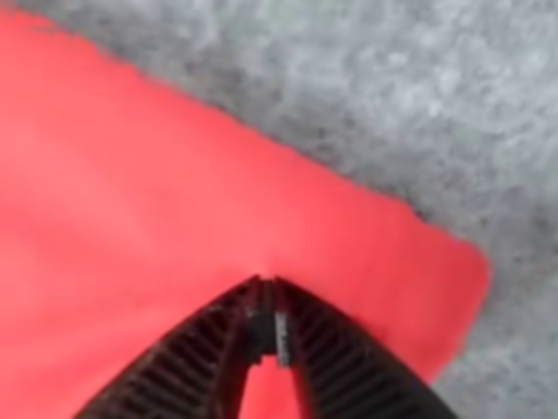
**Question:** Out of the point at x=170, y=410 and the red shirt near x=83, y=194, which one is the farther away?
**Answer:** red shirt near x=83, y=194

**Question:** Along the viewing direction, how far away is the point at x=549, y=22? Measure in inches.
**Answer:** 4.2

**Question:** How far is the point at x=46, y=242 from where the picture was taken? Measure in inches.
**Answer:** 5.6

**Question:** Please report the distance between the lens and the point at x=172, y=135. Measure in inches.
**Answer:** 4.9

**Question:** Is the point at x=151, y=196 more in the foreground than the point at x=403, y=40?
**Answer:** No

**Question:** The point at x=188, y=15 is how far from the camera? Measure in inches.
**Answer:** 4.4

